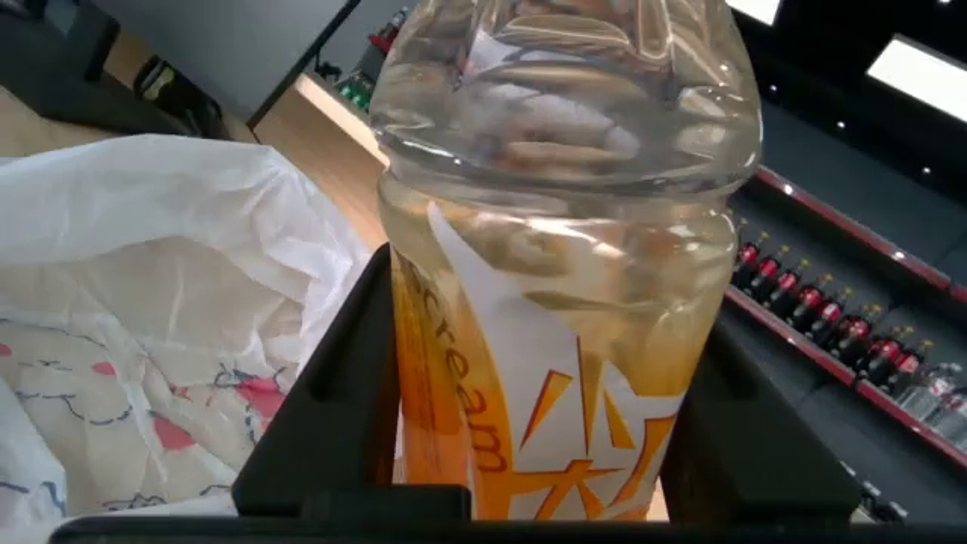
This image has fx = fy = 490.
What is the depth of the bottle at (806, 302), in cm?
167.5
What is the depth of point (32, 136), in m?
0.445
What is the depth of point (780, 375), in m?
1.692
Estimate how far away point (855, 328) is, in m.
1.557
